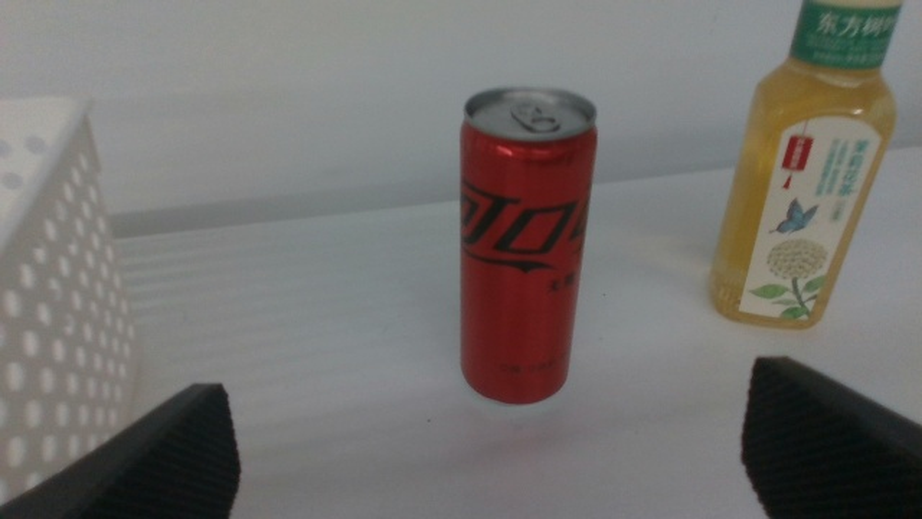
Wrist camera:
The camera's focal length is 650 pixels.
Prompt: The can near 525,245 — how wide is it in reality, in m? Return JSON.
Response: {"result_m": 0.053}

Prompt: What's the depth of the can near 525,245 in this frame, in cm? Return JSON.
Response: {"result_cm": 27.0}

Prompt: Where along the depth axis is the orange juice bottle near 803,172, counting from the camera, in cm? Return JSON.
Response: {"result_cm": 31.8}

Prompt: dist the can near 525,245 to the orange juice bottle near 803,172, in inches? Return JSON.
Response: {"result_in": 6.0}

